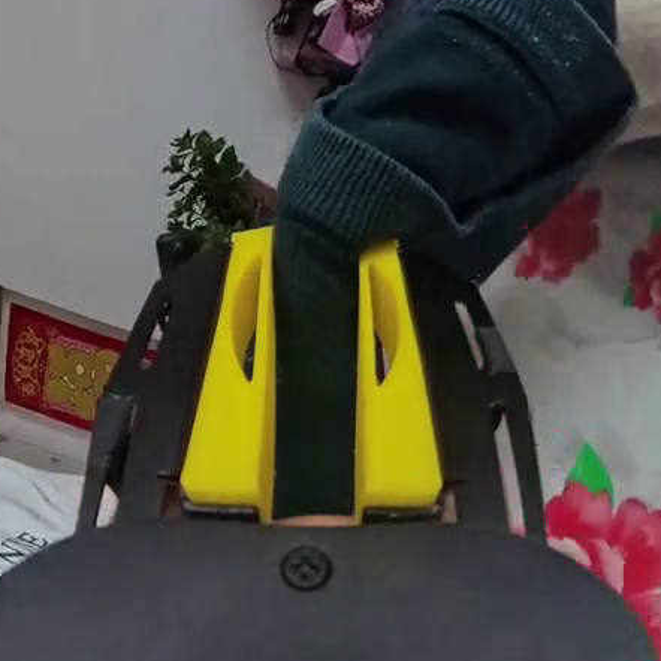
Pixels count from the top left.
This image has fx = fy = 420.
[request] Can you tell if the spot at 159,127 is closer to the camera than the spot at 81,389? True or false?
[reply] true
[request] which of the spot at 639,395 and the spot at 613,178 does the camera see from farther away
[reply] the spot at 613,178
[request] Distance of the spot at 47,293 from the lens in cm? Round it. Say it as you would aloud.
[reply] one hundred ninety centimetres
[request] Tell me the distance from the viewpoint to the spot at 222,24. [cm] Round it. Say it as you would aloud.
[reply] one hundred forty-two centimetres
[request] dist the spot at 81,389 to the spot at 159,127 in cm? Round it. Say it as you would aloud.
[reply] one hundred seventy-six centimetres
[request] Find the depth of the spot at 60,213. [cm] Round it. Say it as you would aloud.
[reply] one hundred sixty-nine centimetres
